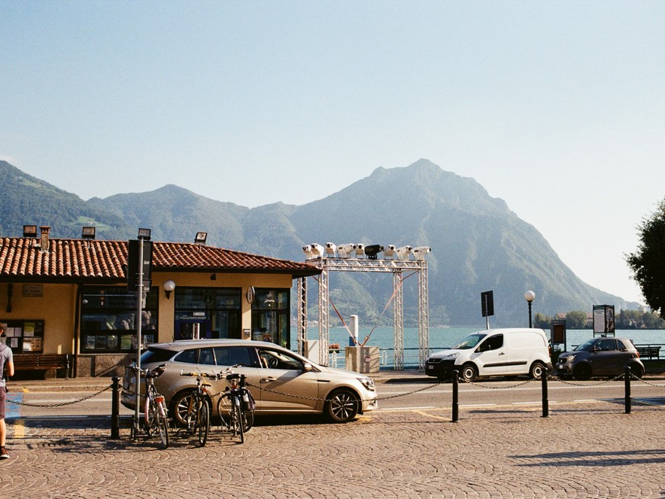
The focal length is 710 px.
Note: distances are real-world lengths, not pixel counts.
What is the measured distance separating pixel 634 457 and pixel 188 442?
21.7 ft

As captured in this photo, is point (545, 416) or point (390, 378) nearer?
point (545, 416)

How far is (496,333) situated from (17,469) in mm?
18130

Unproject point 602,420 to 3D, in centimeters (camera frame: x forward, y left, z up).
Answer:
(1389, -532, -336)

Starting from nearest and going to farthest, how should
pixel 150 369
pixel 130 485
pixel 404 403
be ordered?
pixel 130 485
pixel 150 369
pixel 404 403

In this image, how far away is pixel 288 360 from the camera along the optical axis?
1328 centimetres

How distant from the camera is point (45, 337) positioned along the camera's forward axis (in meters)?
23.7

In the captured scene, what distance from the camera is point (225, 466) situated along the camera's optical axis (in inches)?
369

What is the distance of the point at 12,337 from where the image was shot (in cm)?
2329

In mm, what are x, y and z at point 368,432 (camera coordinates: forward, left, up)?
(12311, -620, -3171)

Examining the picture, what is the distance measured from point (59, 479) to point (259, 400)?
4639 mm

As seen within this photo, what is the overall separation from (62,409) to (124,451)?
5.55 meters

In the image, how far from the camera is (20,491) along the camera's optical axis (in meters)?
7.99

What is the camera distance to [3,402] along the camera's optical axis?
988 cm

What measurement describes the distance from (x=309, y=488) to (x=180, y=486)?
1.50 m

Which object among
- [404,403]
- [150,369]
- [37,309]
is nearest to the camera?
[150,369]

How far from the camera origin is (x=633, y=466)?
9.32m

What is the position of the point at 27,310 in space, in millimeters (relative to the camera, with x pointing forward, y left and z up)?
(23612, 10063, -2012)

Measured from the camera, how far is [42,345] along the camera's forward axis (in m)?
23.7

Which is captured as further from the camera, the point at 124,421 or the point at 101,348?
the point at 101,348

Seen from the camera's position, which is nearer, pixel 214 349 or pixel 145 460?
pixel 145 460

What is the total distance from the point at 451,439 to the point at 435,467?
7.46 ft

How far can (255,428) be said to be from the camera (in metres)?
12.6
